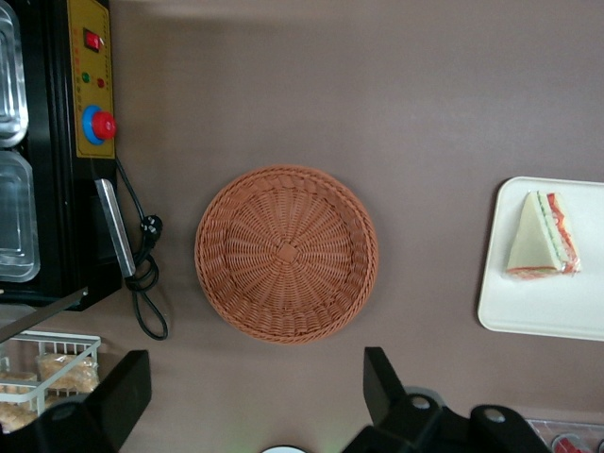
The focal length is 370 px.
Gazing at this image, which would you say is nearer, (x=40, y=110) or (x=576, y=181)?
(x=40, y=110)

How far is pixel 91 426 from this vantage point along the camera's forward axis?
0.10 metres

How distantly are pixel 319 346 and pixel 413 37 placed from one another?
0.54 metres

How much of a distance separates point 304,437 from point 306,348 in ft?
0.60

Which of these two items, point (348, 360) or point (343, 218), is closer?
point (343, 218)

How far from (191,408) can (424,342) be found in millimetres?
458

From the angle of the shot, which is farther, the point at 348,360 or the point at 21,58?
the point at 348,360

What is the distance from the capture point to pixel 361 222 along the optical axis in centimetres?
56.6

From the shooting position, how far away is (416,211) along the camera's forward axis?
2.010 feet

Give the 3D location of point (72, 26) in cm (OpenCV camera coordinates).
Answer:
(-32.0, -28.1, 50.1)

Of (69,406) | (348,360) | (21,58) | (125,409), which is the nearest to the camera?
(69,406)

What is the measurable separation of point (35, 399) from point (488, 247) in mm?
834

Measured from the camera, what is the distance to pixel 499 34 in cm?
55.9

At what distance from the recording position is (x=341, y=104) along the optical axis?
0.59 meters

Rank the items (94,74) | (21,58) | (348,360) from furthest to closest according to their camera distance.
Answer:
(348,360) → (94,74) → (21,58)

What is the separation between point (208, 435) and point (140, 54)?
703 mm

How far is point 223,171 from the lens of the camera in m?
0.62

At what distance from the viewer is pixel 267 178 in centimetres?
57.3

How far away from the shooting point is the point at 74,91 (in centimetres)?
51.1

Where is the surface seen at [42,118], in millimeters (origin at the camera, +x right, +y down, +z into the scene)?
(-351, -152, 488)

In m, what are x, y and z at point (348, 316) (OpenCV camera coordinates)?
(0.071, 0.138, 0.592)

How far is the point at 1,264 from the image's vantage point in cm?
55.6

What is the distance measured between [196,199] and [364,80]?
1.116 ft
